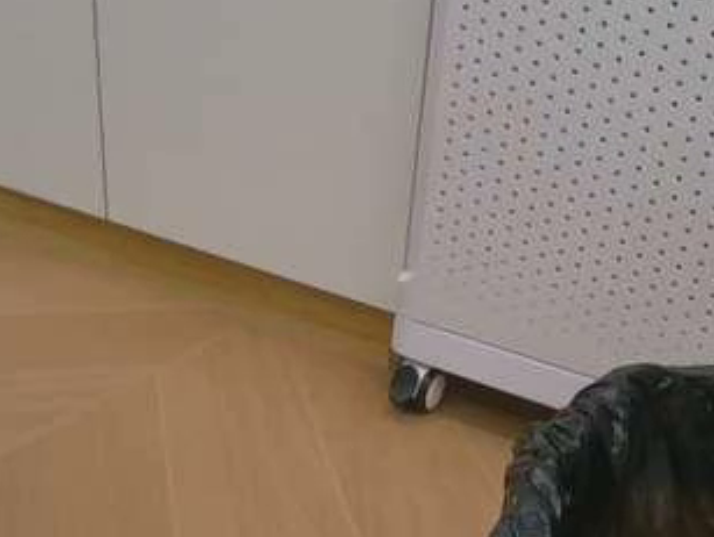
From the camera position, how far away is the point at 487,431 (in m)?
0.905

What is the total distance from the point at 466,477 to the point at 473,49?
37.9 cm

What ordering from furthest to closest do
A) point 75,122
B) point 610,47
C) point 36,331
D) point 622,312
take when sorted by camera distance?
point 75,122, point 36,331, point 622,312, point 610,47

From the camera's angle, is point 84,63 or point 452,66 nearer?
point 452,66

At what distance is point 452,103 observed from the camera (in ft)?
2.649

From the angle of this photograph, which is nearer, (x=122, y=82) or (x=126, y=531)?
(x=126, y=531)

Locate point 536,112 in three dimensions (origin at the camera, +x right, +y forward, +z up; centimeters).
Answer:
(15.1, 77.0, 13.0)

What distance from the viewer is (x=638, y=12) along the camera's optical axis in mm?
704

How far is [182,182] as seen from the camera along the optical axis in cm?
105.9

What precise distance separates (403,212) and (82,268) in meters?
0.478

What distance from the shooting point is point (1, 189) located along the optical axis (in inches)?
52.70

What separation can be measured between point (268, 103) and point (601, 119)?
1.202 ft

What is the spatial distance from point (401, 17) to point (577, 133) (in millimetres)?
211

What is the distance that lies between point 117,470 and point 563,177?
461mm

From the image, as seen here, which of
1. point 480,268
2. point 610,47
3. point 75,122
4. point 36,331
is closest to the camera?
point 610,47

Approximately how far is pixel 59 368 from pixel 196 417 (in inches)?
6.56

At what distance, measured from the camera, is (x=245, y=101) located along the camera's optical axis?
981mm

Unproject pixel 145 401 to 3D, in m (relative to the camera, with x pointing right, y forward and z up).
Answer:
(-0.205, 0.917, -0.131)

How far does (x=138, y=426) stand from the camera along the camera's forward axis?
877mm

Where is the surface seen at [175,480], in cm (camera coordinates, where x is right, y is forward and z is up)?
(-15.6, 80.3, -18.5)

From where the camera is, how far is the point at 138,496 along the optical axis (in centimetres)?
78.0

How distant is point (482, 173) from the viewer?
812 millimetres

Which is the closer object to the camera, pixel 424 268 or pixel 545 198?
pixel 545 198
